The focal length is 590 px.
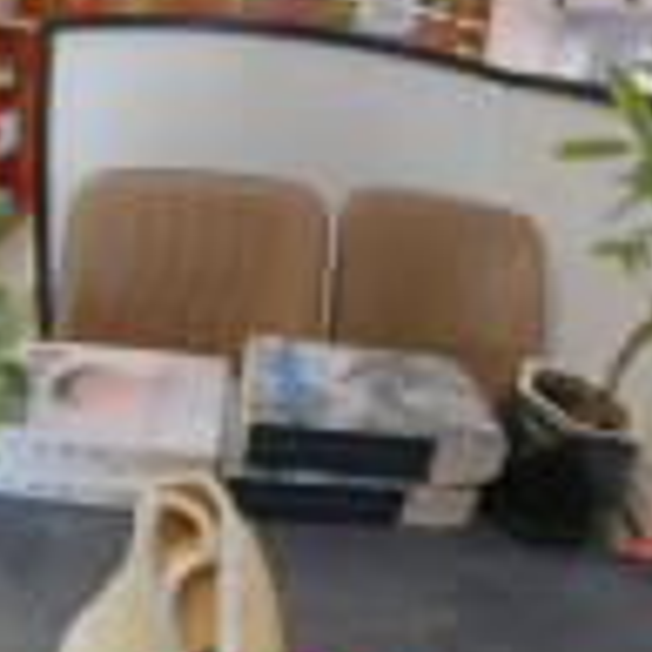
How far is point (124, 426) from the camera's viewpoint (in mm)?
439

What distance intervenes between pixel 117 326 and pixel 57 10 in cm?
397.8

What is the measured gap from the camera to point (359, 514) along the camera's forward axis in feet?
1.490

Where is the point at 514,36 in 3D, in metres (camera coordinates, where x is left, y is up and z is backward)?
(-1.593, 2.414, -4.213)

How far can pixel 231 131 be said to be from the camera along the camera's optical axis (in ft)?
4.591

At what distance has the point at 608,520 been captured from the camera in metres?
0.507

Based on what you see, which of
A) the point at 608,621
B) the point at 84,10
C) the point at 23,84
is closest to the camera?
the point at 608,621

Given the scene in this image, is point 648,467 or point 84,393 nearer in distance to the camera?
point 84,393

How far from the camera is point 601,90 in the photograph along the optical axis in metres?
0.990

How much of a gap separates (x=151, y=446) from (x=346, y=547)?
0.170 m

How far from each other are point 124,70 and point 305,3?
11.388 ft

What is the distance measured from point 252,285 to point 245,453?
1.770 ft

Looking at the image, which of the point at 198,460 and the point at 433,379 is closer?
the point at 198,460

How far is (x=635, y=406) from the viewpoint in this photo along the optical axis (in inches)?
36.61

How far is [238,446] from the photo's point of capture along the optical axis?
431mm

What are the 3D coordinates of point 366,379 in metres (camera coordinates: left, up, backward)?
(-0.035, -0.044, -0.499)

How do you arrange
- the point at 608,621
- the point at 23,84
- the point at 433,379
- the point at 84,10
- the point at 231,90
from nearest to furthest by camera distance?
the point at 608,621 < the point at 433,379 < the point at 231,90 < the point at 23,84 < the point at 84,10

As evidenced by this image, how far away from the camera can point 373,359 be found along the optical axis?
539mm

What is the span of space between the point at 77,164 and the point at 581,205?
1.189 metres

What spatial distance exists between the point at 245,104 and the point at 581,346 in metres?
0.946

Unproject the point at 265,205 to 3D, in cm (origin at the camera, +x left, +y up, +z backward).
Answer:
(9.1, 19.3, -91.6)

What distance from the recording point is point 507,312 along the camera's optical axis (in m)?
1.091

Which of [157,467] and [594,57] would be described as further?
[594,57]
